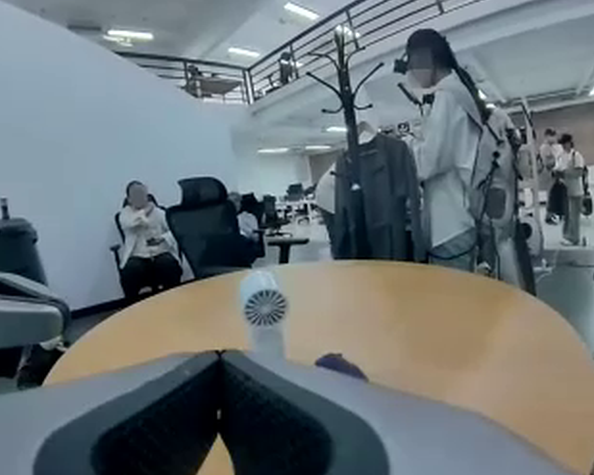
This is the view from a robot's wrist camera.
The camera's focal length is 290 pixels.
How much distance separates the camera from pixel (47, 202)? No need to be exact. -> Estimated at 180 cm.
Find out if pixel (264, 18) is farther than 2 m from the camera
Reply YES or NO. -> YES
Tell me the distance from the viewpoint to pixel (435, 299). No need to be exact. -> I'd estimate 62 cm.
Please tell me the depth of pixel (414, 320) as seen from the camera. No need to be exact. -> Depth: 55 cm.
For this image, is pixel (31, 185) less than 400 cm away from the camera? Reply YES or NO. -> YES
